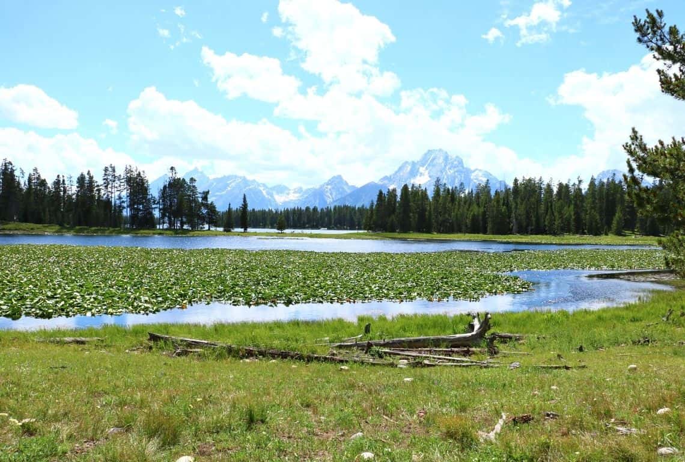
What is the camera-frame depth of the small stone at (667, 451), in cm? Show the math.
Edge pixels: (656, 452), (678, 452)
Physical span parallel to the image plane ≈ 30.3 cm
Apparent span = 678 − 656 = 22 px
Focal length ≈ 410 px
Distance from the camera = focal length × physical span / apparent span = 410 × 30.3 / 22 = 564.7 cm
